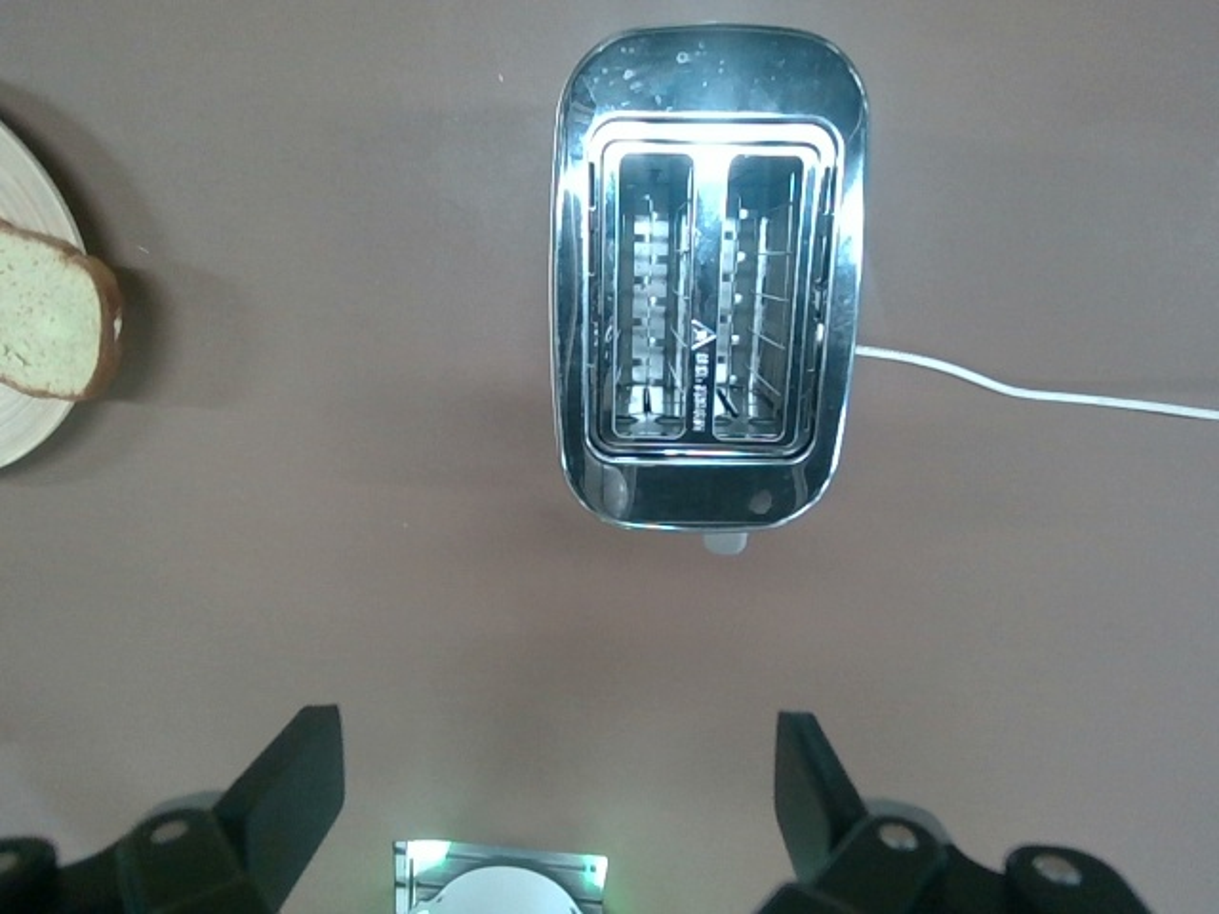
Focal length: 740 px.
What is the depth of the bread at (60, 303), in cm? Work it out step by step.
Actual size ≈ 10.7 cm
Opposite edges: (60, 242), (60, 398)
Size in the image = 398 − 242 = 156 px
Depth = focal length × actual size / size in the image = 740 × 10.7 / 156 = 50.8 cm
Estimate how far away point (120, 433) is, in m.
0.581
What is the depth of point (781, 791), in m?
0.141
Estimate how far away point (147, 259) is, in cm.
54.6
